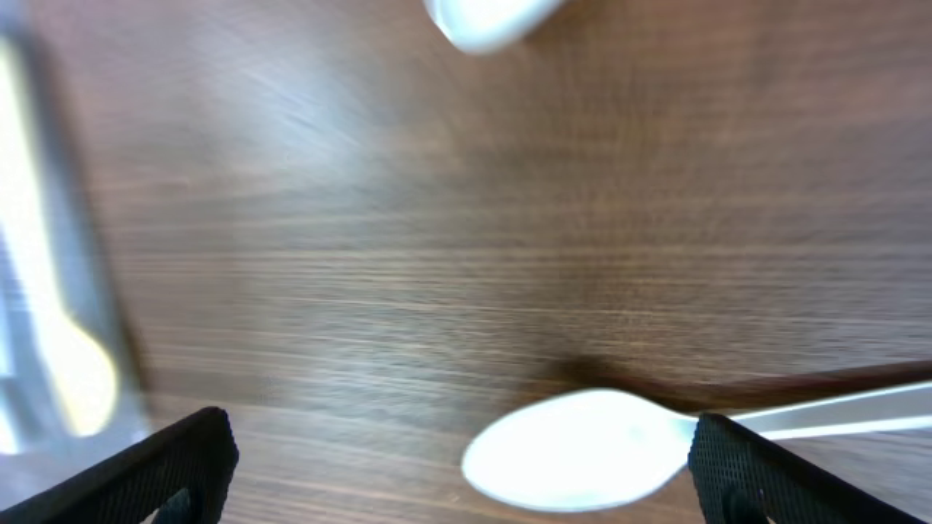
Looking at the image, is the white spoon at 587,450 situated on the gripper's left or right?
right
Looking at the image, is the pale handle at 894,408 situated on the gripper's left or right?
right
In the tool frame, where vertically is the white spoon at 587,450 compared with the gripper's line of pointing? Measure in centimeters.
3.7 down
